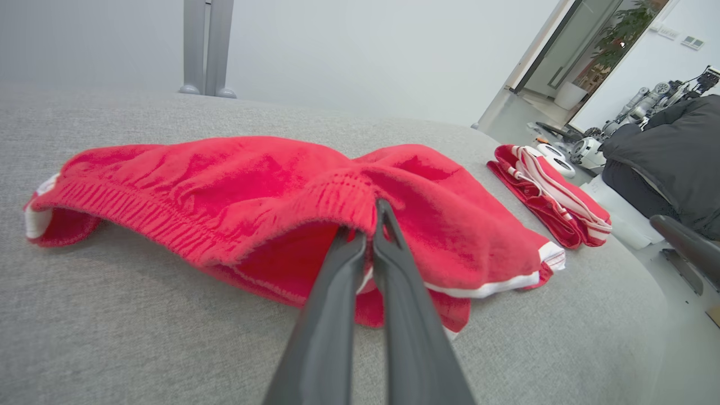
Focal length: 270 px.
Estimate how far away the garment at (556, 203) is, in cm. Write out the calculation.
Real size: about 18.1 cm
Edges: (495, 149), (602, 244)
Size in the image = sqrt((602 - 495)^2 + (244 - 149)^2) = 143 px
Depth = focal length * real size / size in the image = 270 * 18.1 / 143 = 34.2 cm
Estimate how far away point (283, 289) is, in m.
0.14
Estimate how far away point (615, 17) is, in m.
3.41
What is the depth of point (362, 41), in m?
0.66
